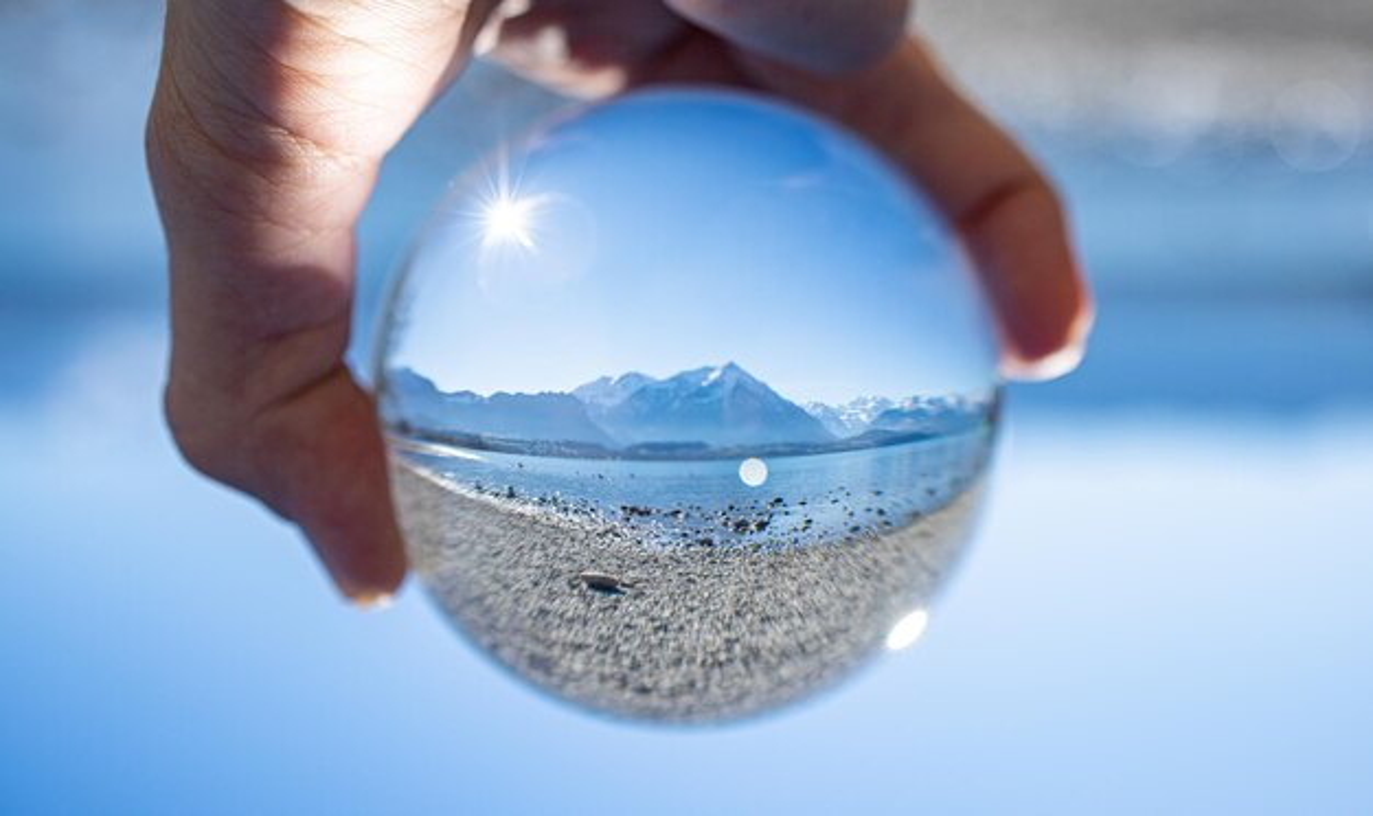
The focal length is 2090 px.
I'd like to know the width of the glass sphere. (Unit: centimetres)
approx. 8.0 cm
